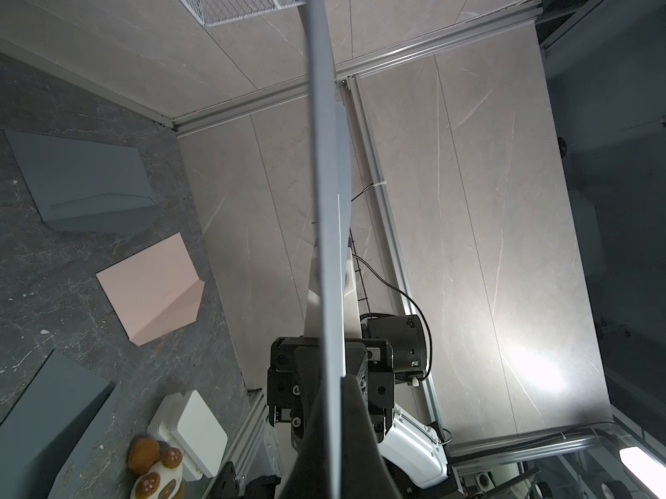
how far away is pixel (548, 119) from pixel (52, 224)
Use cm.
about 100.1 cm
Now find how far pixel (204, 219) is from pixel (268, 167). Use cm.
about 23.5 cm
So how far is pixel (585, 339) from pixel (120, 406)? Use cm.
about 101.7 cm
